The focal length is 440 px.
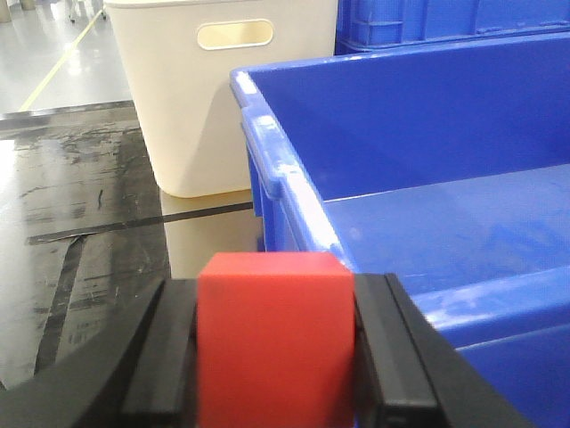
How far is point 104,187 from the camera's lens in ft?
1.941

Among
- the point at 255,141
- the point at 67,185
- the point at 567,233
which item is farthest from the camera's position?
the point at 67,185

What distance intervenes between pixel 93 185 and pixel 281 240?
0.384 m

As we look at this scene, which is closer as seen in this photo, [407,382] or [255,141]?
[407,382]

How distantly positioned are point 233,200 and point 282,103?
0.148m

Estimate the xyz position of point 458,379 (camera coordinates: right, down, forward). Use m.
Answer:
(0.030, 0.030, 0.072)

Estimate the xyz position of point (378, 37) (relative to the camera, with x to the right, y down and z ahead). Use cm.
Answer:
(11.8, -18.0, 50.5)

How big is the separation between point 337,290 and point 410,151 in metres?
0.452

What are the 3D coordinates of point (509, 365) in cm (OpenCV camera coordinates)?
(10.5, 7.6, 19.8)

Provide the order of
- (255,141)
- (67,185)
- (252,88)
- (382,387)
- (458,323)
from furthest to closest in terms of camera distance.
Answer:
(67,185) > (252,88) > (255,141) > (458,323) > (382,387)

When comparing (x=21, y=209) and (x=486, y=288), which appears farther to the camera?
(x=21, y=209)

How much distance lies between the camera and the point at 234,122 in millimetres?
500

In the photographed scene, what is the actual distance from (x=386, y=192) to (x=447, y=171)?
0.263 ft

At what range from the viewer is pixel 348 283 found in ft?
0.301

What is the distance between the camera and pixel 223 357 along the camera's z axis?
0.291ft

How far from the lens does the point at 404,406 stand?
0.066m

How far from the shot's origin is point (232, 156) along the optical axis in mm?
524

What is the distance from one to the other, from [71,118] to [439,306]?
803mm

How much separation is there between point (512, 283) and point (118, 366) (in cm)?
15.4

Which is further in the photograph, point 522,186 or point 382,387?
point 522,186

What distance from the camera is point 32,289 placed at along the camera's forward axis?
0.427 metres

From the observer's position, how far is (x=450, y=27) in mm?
519

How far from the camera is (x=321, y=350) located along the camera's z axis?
9.0cm
